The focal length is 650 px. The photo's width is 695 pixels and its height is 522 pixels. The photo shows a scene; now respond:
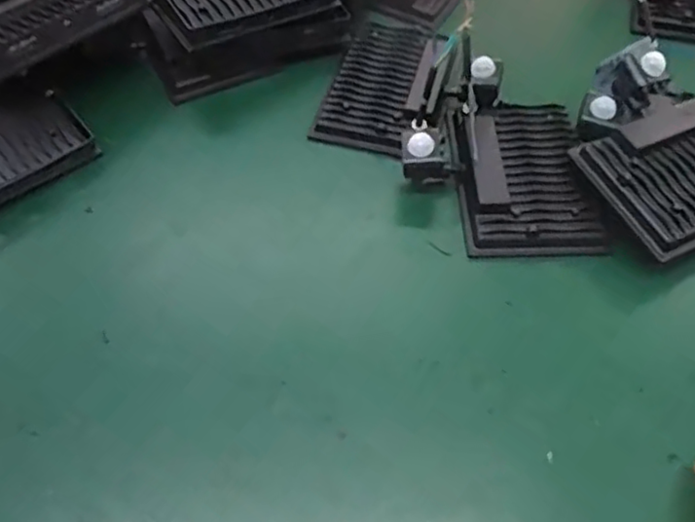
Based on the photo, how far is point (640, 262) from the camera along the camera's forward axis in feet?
1.90

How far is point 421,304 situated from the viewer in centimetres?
55.3

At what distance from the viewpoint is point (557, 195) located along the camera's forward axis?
1.952ft

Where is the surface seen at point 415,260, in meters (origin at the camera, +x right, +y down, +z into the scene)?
(0.061, 0.000, 0.580)

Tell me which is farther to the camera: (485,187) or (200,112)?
(200,112)

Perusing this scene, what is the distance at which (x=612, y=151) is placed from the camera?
1.883 ft

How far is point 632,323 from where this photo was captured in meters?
0.56

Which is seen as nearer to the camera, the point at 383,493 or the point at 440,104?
the point at 383,493

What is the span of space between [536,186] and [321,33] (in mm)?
294

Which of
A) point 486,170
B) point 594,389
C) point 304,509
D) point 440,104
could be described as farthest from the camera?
point 440,104

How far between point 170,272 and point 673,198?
44.4 centimetres

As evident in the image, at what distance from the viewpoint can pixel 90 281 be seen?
58.4 cm

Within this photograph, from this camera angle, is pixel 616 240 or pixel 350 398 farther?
pixel 616 240

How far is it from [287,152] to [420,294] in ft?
0.70

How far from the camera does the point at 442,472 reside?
47.5cm

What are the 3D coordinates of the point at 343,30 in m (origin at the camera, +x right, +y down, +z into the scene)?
(-0.005, -0.256, 0.721)

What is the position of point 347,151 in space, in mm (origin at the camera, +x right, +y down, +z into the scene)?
(0, -110, 650)

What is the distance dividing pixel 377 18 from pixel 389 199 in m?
0.25

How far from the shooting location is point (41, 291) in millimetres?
583

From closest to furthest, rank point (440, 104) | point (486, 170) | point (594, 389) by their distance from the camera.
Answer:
point (594, 389) → point (486, 170) → point (440, 104)

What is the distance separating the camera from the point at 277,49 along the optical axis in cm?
70.4

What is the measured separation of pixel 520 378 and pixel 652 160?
226mm

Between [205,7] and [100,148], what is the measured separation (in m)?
0.18
